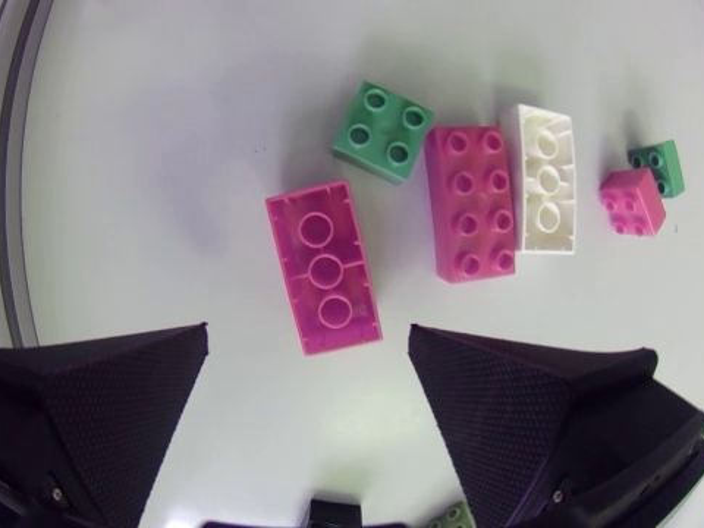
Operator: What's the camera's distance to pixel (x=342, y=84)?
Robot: 13 centimetres
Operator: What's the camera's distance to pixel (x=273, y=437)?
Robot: 16 centimetres
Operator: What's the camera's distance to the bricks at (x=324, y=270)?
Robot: 12 centimetres
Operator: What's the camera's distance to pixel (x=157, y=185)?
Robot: 14 centimetres
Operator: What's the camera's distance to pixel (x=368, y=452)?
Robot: 16 centimetres
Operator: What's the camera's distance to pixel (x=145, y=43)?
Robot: 12 centimetres
